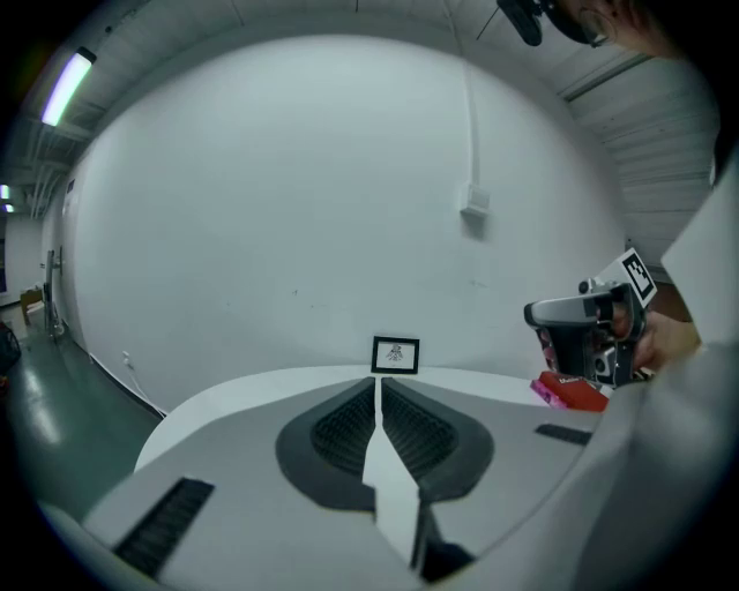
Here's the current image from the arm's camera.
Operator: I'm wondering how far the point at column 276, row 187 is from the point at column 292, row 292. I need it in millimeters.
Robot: 328 mm
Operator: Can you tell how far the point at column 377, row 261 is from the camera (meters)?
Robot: 0.510 m
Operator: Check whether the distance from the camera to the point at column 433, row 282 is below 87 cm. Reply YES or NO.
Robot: YES
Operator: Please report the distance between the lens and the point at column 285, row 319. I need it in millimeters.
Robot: 512 mm
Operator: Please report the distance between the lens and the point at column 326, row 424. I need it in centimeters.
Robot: 6.0 cm
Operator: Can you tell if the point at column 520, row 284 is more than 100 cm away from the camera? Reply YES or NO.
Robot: NO
